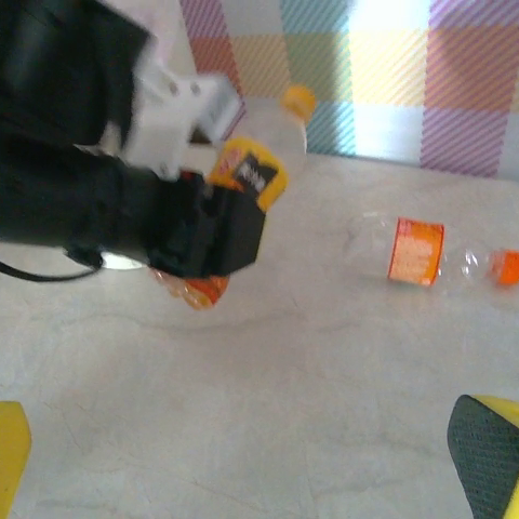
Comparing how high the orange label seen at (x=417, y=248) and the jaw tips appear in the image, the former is higher.
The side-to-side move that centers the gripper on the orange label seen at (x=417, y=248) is 166 millimeters right.
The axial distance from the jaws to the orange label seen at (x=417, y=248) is 283 millimeters.
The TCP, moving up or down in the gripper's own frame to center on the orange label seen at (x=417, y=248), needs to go 87 millimeters down.
